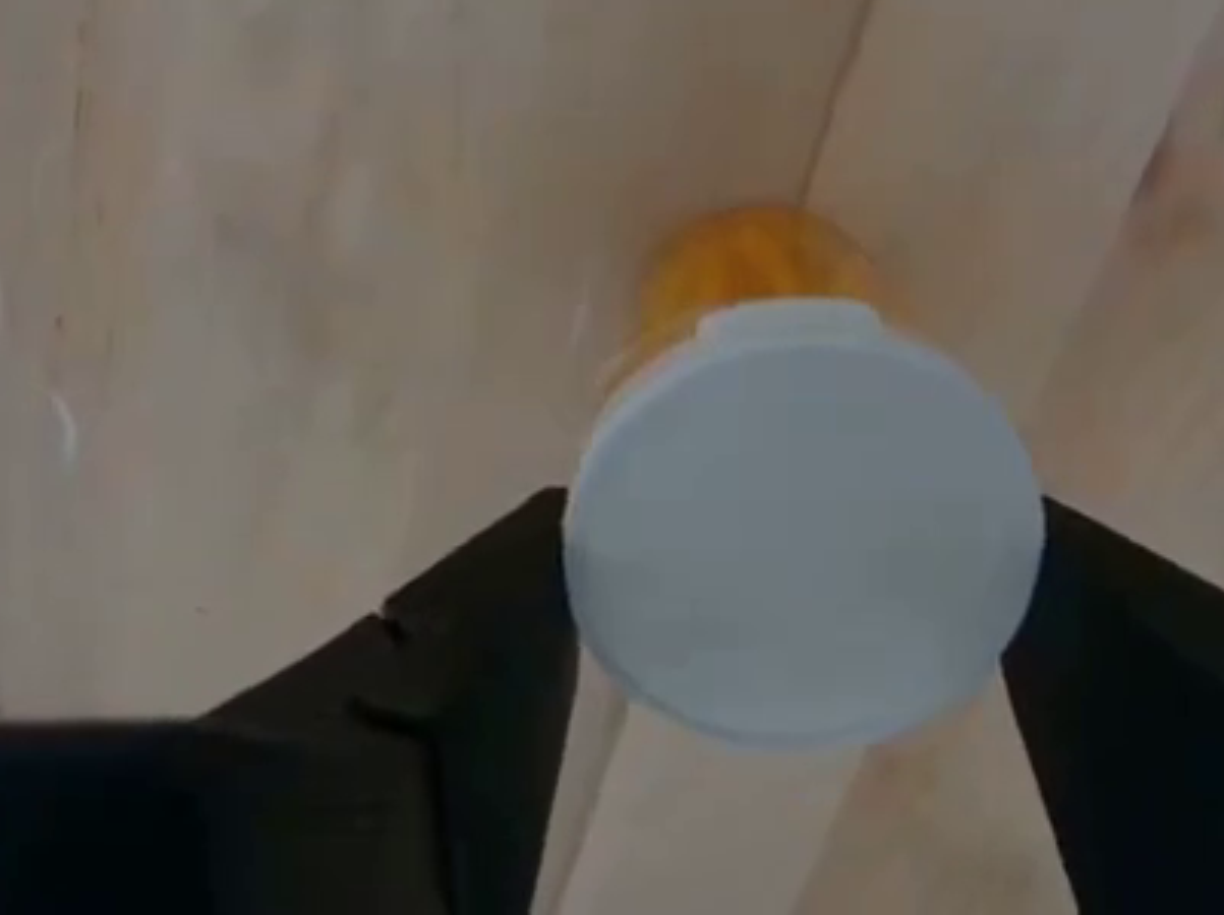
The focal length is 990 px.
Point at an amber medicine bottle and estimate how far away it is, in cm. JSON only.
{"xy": [798, 516], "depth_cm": 9.6}
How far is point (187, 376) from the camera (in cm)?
16.0
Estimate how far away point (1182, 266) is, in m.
0.156
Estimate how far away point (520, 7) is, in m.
0.140
